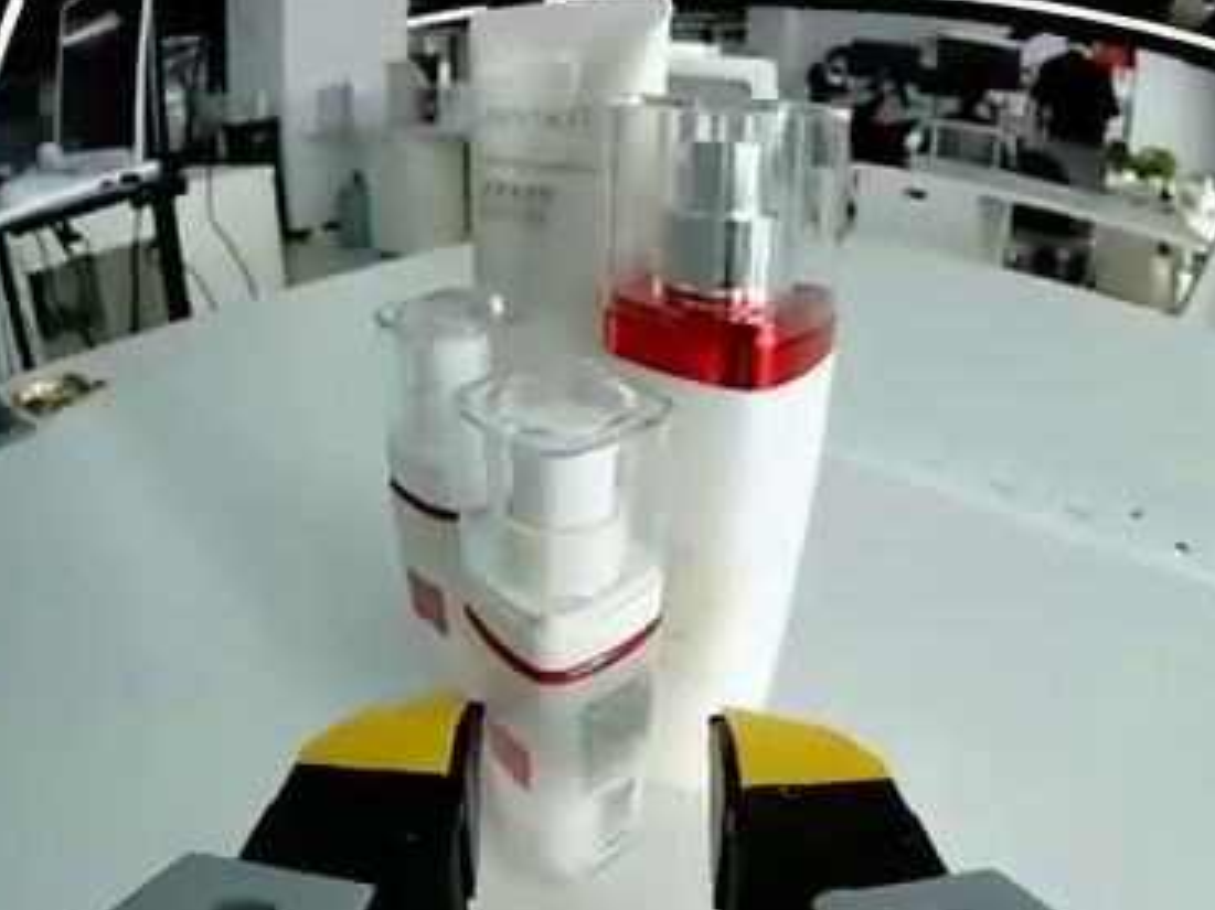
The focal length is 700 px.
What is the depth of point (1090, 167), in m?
2.765
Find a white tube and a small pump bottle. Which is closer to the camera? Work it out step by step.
White tube: pixel (567, 137), depth: about 13.4 cm
Small pump bottle: pixel (561, 623), depth: about 9.8 cm
Compare the depths: 9.8 < 13.4
Closer to the camera: small pump bottle
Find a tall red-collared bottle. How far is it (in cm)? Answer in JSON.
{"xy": [713, 455], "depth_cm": 11.4}
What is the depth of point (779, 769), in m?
0.087
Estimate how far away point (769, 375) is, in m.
0.111
